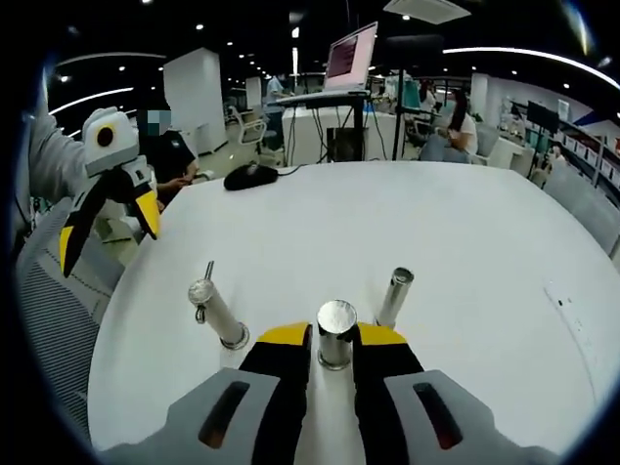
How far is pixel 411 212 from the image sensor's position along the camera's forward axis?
281mm

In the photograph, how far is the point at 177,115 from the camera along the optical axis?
2.679m

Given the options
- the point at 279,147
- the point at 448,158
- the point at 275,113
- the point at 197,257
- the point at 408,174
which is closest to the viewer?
the point at 197,257

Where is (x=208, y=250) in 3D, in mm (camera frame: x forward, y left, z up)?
(239, 128, -22)

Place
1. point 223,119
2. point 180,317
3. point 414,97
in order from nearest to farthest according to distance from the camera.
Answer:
point 180,317 → point 414,97 → point 223,119

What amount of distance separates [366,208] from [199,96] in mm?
4499

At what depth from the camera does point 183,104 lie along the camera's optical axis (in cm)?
271.9

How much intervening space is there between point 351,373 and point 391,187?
319 mm

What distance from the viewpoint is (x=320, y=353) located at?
13.2 centimetres

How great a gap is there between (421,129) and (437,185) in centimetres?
275.4

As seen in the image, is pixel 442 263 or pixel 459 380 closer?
pixel 459 380

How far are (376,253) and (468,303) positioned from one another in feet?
0.379

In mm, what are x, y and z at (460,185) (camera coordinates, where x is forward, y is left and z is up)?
(364, -330, 108)

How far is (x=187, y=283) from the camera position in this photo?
19.5 centimetres

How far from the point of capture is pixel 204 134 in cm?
349.6

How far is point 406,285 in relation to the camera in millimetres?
110

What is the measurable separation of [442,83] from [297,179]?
6.255 m

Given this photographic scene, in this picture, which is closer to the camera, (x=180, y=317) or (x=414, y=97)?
(x=180, y=317)

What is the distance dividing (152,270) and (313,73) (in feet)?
19.185

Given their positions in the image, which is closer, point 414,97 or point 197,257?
point 197,257

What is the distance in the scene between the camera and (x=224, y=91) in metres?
3.910

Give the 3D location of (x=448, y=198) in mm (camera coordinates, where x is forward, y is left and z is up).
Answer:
(313, -250, 63)

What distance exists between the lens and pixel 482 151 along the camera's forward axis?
1.559 meters
